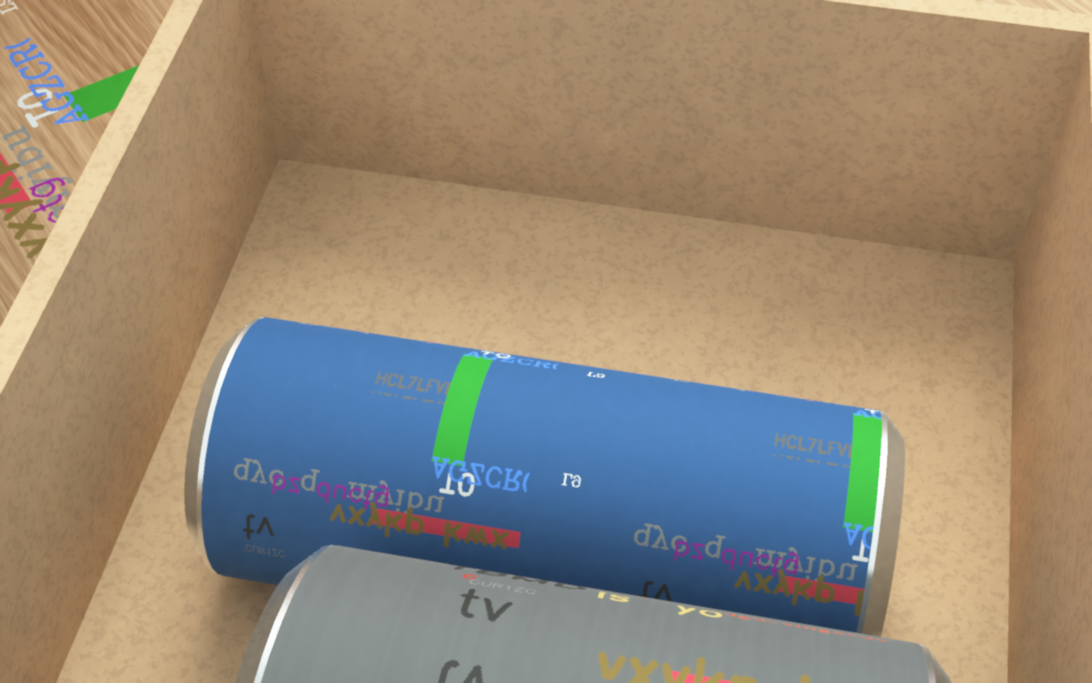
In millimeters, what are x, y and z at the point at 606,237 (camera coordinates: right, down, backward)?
(15, -26, -408)

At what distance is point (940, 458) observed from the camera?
0.365 meters

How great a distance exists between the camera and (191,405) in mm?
374

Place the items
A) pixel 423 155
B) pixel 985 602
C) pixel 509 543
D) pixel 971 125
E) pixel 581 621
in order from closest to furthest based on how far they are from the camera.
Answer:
pixel 581 621 < pixel 509 543 < pixel 985 602 < pixel 971 125 < pixel 423 155

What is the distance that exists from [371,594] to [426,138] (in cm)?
17.4

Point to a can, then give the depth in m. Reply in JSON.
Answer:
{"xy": [542, 475], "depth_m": 0.301}

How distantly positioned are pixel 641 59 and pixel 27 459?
0.164 meters

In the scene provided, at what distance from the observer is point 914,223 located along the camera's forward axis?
399 millimetres

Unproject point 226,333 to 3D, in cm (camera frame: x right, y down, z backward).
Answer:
(-7.6, -0.2, -38.8)

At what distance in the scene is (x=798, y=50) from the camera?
1.200ft

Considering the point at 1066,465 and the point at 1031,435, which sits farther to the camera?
the point at 1031,435

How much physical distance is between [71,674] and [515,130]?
0.164 m

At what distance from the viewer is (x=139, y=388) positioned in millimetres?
351

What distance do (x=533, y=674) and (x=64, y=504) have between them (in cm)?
11.8

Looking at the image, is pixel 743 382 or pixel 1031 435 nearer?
pixel 1031 435

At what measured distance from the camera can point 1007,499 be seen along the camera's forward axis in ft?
1.174

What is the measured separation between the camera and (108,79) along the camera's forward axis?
0.449m

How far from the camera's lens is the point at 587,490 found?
0.299m
